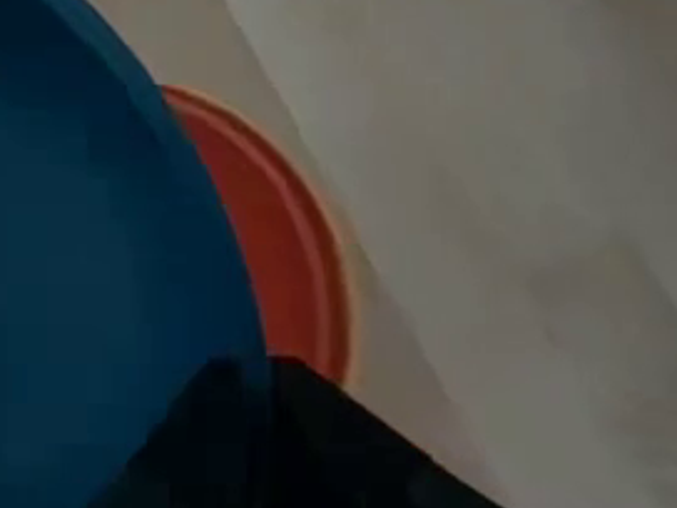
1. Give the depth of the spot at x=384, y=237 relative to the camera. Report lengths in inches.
13.2 in.
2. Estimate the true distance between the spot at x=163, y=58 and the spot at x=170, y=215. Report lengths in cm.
26.0 cm.
